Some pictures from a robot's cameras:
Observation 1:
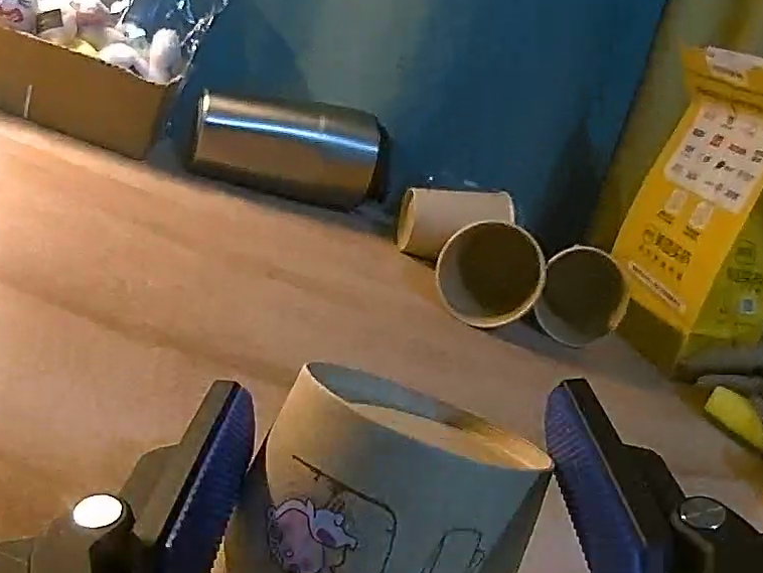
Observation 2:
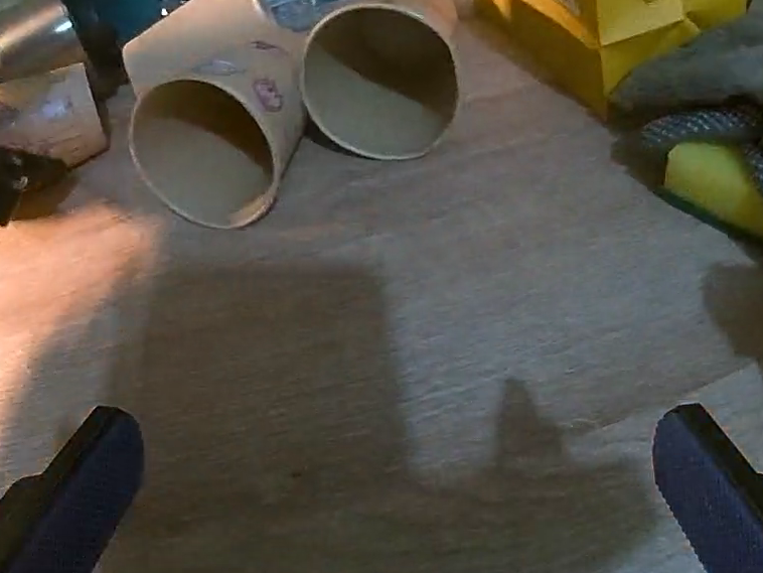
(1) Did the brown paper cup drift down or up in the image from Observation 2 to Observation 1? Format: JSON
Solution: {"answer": "down"}
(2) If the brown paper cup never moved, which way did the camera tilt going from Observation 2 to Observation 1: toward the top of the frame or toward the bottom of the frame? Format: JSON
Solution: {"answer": "toward the top of the frame"}
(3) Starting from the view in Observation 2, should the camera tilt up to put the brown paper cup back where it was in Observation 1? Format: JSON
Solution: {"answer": "yes"}
